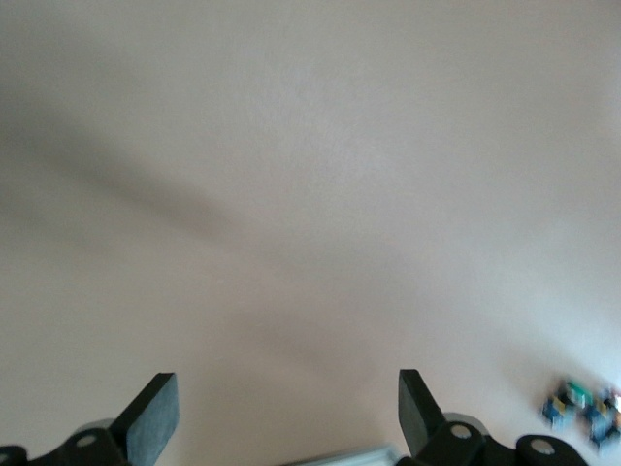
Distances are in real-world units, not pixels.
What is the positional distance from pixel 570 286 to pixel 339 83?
1.433 feet

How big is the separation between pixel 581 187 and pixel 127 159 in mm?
489

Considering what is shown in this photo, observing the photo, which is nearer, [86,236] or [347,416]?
[86,236]

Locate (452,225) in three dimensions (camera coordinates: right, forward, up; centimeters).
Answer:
(15.0, 40.5, 1.2)

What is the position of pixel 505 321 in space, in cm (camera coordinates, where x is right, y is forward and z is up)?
(25.5, 49.7, -11.2)

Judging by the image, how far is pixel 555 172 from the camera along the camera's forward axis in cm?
42.3

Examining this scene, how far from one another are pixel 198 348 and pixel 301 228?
0.153 m

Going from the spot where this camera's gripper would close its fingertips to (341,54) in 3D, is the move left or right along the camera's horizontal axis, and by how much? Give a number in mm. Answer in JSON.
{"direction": "right", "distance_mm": 32}

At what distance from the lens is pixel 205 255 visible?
1.077ft

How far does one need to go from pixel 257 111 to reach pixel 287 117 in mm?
25

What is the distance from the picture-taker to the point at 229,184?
1.022ft

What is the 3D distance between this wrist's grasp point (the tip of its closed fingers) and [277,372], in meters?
0.256

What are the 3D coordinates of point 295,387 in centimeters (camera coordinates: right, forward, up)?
(-2.0, 42.1, -16.9)

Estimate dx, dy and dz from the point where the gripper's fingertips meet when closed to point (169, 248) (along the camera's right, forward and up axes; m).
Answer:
(-0.111, 0.151, 0.053)

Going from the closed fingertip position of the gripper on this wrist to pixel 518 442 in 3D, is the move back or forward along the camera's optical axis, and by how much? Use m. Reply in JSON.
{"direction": "back", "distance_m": 0.065}

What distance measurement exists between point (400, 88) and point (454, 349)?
1.099ft

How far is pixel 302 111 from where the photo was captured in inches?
12.10

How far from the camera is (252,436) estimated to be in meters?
0.429

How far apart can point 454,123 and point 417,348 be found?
265 millimetres

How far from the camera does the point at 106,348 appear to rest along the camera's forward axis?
331 mm

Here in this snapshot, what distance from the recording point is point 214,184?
30.8cm

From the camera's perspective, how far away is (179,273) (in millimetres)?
327

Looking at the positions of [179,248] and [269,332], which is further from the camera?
[269,332]

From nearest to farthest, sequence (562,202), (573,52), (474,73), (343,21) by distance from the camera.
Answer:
(343,21) → (474,73) → (573,52) → (562,202)

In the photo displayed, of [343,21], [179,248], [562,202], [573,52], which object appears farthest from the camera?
[562,202]

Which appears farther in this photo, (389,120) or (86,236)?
(389,120)

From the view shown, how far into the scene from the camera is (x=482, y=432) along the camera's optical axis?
0.106 meters
